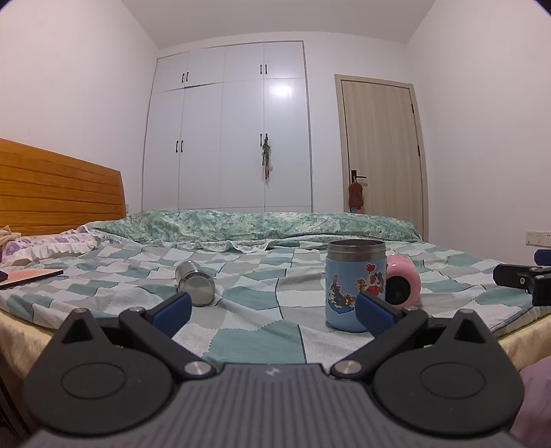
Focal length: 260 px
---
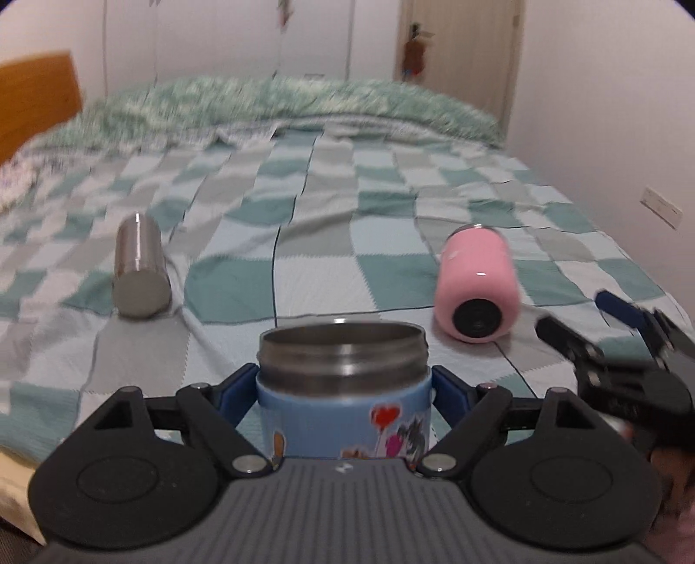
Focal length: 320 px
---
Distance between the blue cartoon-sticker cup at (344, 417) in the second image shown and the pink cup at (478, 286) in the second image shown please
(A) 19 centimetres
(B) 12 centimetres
A
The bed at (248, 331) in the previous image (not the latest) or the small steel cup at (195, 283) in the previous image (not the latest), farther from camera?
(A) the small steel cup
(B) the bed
A
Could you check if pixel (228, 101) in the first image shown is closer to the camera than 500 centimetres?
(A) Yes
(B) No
A
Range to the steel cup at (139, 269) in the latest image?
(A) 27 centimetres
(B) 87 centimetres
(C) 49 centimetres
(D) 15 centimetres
A
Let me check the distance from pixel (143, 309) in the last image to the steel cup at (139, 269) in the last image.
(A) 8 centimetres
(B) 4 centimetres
B
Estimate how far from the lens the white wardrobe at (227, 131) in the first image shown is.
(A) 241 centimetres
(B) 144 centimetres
A
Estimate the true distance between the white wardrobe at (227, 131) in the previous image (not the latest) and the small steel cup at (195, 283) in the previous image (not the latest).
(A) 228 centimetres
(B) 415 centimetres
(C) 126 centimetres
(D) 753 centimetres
A
